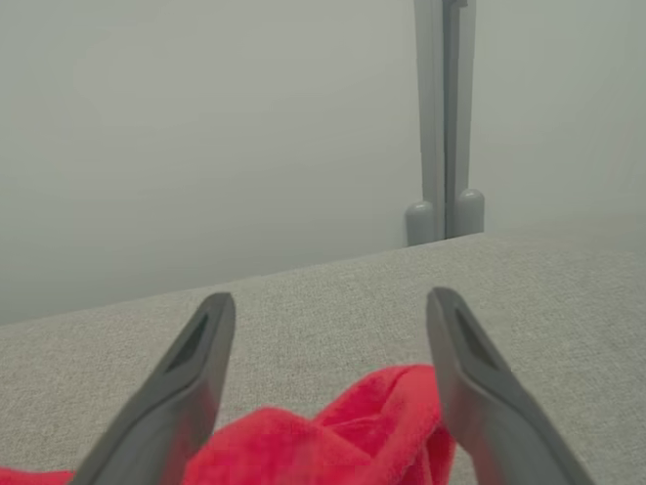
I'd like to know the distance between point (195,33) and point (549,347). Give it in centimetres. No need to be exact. My estimate is 43 centimetres.
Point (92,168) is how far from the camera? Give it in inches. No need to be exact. About 21 inches.
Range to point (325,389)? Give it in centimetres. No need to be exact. Roughly 23 centimetres from the viewpoint.
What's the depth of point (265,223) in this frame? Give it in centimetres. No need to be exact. 62 centimetres, roughly.
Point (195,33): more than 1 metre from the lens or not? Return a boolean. false
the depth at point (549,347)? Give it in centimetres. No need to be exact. Estimated at 23 centimetres.
